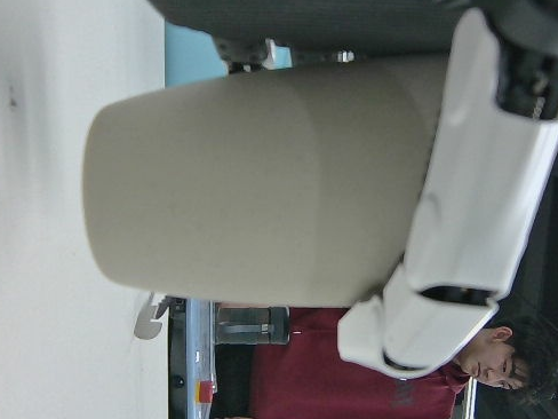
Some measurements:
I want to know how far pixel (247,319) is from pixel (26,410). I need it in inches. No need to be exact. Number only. 31
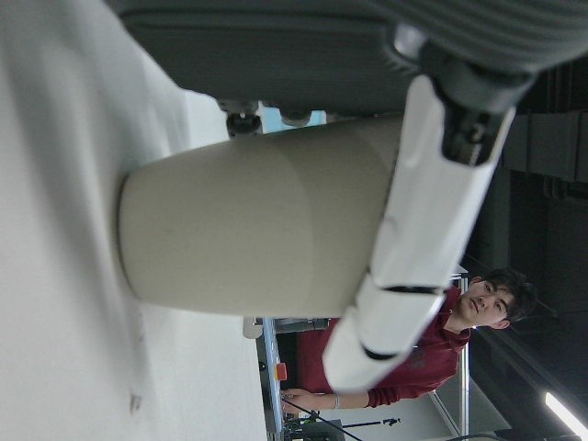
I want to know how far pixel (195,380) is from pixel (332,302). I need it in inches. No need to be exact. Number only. 6
